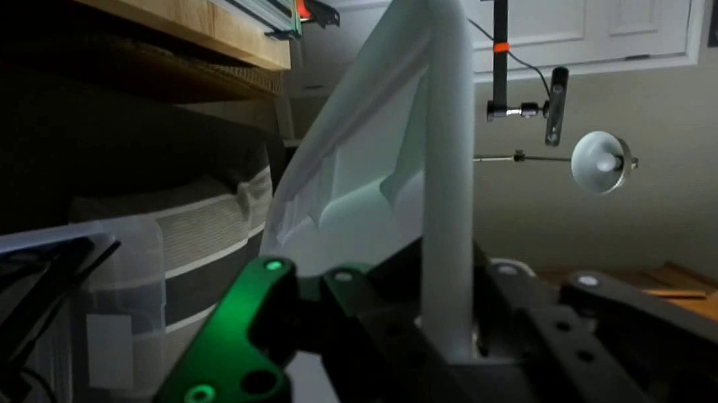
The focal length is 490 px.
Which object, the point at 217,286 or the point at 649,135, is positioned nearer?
the point at 217,286

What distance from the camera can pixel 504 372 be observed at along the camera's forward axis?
94 mm

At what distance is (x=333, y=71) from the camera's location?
2738mm

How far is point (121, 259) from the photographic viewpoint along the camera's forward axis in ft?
2.050

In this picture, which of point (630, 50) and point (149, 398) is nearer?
point (149, 398)

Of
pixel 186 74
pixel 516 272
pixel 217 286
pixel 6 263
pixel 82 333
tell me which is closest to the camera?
pixel 516 272

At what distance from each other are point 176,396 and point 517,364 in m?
0.064

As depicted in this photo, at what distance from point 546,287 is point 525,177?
8.488 feet

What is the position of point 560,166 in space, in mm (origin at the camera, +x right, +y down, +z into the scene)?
(1031, -180, 2531)

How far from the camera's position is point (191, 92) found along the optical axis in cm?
139.8

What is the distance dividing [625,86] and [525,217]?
791 millimetres

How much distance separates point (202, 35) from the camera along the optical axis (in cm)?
47.6

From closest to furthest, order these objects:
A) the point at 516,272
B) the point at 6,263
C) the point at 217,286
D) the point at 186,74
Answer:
the point at 516,272
the point at 6,263
the point at 217,286
the point at 186,74

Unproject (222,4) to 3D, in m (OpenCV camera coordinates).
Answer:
(-0.139, -0.201, 0.493)

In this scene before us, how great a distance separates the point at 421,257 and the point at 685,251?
2937mm

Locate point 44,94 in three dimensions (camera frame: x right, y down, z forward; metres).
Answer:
(-0.404, -0.138, 0.618)

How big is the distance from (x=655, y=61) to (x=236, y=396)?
2.736m

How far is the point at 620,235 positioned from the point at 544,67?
3.155 feet

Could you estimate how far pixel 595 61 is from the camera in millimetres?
2372

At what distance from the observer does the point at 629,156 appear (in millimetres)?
1588

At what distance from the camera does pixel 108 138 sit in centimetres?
73.0

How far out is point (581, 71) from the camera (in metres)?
2.397

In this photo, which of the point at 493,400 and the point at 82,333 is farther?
the point at 82,333
